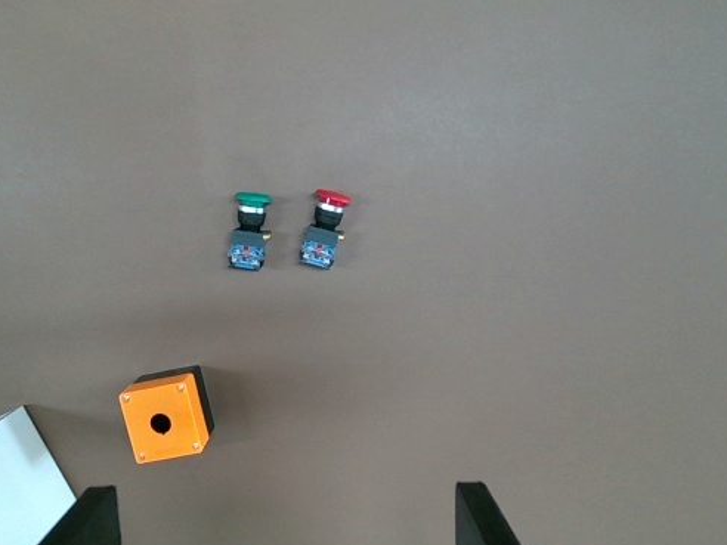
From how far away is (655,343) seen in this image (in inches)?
25.37

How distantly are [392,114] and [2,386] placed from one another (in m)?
0.530

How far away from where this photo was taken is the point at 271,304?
0.622 m

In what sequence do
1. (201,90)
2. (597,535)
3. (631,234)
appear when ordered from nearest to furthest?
(201,90), (631,234), (597,535)

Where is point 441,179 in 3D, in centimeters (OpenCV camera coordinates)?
(8.0, -9.8, 61.1)

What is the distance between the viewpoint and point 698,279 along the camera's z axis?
0.636 metres

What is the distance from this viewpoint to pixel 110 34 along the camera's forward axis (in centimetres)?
57.6

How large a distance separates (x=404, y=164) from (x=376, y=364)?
0.218 meters

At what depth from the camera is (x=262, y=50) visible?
1.920 ft

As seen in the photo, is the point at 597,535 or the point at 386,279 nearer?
the point at 386,279

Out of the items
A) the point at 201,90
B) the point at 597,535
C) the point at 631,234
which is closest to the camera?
the point at 201,90

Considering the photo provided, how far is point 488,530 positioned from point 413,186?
50.9 centimetres

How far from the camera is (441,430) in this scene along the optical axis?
648 millimetres

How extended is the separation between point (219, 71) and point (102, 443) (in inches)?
17.14

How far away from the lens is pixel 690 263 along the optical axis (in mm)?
634

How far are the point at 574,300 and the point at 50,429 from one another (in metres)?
0.606

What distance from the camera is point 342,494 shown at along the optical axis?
654 mm

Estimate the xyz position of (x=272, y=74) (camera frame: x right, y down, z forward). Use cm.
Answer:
(-9.5, -20.4, 58.9)

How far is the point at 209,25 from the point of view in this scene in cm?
57.9

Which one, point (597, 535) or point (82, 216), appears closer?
point (82, 216)

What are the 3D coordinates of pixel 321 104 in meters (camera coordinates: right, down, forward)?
(-0.045, -0.175, 0.595)

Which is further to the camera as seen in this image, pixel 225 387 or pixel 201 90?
pixel 225 387

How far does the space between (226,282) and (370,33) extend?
300 mm
